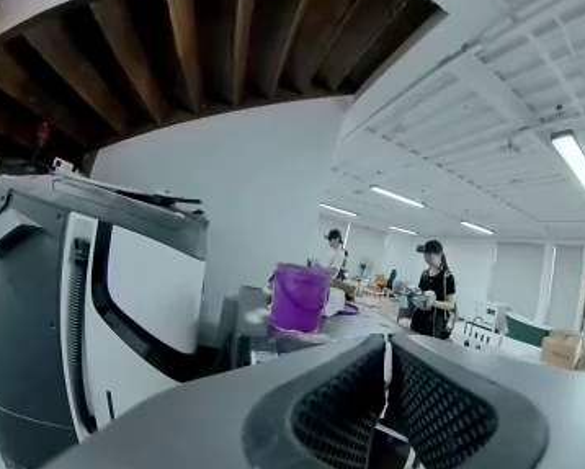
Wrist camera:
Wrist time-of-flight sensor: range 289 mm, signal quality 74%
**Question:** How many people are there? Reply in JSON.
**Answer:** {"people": 2}

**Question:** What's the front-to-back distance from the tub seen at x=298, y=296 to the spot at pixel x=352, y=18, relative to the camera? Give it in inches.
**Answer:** 19.8 inches

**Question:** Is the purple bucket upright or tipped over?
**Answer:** The purple bucket is upright.

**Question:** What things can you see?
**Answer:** I can see a bucket, two people wearing caps, a cardboard box, ceiling lights, a large grey and white machine and black gripper fingers.

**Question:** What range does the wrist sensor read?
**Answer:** 289 mm

